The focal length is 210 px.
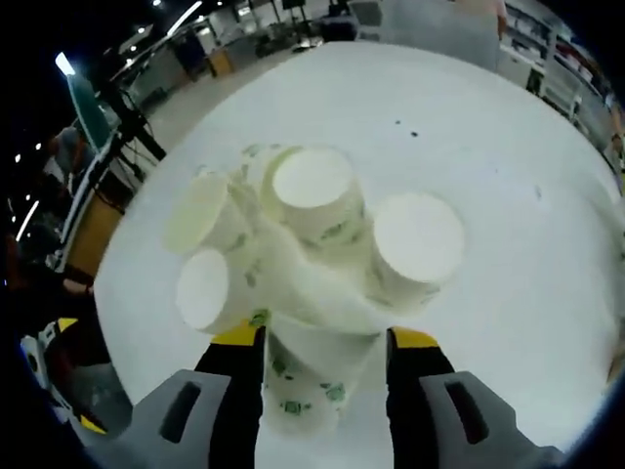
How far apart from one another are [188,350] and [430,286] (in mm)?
239

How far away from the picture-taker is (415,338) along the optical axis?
0.091m

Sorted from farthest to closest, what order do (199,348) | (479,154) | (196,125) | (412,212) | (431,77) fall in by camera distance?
(196,125)
(431,77)
(479,154)
(199,348)
(412,212)

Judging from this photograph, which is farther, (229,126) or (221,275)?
(229,126)

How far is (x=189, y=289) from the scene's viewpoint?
0.106 metres

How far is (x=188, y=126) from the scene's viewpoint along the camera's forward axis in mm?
2309

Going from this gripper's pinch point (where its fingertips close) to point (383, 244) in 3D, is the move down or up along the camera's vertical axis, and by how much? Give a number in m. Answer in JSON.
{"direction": "up", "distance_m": 0.052}

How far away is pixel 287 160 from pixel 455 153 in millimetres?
220

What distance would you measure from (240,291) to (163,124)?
482.7cm

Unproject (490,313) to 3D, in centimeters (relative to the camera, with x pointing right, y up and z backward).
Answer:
(15.2, -6.8, -13.2)

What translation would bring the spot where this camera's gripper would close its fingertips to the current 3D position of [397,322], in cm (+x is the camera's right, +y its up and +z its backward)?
(5.0, -1.4, -2.4)

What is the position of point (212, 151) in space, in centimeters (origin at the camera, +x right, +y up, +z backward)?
(-20.0, 15.7, -31.6)

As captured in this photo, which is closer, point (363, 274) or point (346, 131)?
point (363, 274)

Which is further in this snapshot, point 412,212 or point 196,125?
point 196,125

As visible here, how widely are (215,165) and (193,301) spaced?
0.265 m

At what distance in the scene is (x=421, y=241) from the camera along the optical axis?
92 millimetres

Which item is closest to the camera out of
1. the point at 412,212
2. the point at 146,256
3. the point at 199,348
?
the point at 412,212

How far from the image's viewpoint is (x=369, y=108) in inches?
11.04

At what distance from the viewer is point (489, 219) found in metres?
0.168

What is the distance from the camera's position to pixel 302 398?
0.289 feet

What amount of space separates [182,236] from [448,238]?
0.172 meters

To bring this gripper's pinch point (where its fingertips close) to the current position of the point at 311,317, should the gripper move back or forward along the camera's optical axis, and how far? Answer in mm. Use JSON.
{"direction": "forward", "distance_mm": 39}

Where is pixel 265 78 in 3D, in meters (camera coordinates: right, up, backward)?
(-0.167, 0.466, -0.457)

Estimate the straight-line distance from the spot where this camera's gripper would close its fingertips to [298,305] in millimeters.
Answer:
56

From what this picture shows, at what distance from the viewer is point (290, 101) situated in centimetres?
34.0

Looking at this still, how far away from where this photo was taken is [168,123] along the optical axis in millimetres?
2751

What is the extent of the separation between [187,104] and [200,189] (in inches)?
186.95
